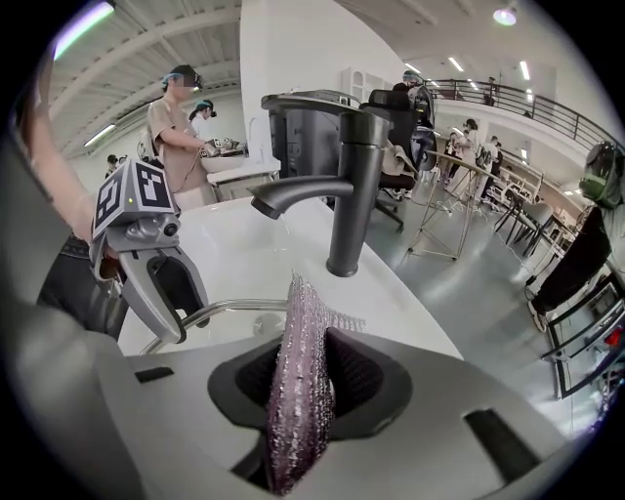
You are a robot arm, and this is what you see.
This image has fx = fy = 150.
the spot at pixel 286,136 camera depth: 124.6 cm
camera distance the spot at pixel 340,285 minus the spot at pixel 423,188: -194.8 cm
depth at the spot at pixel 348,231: 15.2 cm
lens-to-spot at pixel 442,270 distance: 83.2 cm
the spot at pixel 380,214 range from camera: 133.6 cm
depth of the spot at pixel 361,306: 16.3 cm
